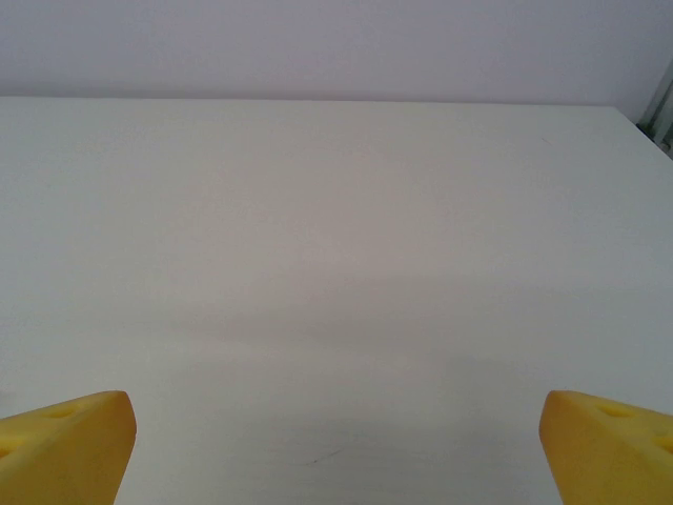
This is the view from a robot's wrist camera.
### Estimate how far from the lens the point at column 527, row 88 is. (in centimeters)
44.9 centimeters

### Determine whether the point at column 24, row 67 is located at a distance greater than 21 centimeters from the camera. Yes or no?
yes

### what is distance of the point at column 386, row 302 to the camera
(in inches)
9.2 inches

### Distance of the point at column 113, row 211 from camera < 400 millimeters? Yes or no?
yes

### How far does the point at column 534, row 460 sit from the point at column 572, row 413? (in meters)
0.107 meters

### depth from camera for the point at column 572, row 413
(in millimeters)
83 millimeters

